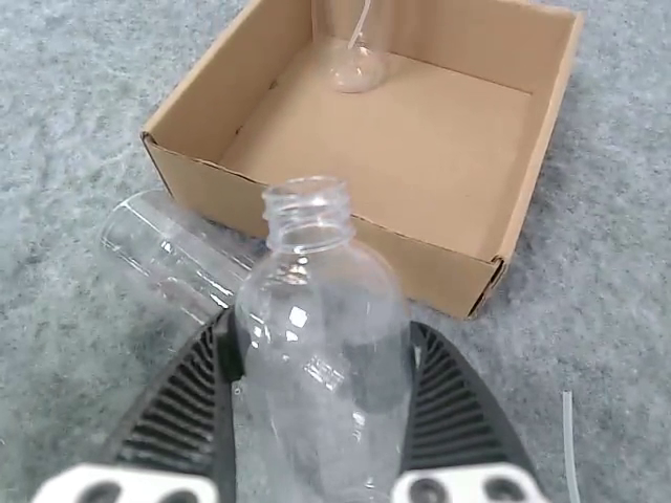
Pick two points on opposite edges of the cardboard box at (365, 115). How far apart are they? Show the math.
Real size ~ 16.2 cm
Edge pixels: (200, 60), (537, 172)
Size in the image = sqrt((537 - 200)**2 + (172 - 60)**2) = 355 px
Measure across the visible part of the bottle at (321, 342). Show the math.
Real size ~ 4.3 cm
Edge pixels: (246, 352), (408, 332)
Size in the image = sqrt((408 - 246)**2 + (352 - 332)**2) = 163 px
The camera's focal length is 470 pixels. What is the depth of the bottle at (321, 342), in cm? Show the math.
Distance = focal length * real size / size in the image = 470 * 4.3 / 163 = 12.4 cm
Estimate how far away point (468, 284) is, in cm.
18.7
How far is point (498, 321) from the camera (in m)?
0.21
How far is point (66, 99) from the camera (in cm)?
29.0
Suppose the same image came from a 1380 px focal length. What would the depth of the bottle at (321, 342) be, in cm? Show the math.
Distance = focal length * real size / size in the image = 1380 * 4.3 / 163 = 36.4 cm
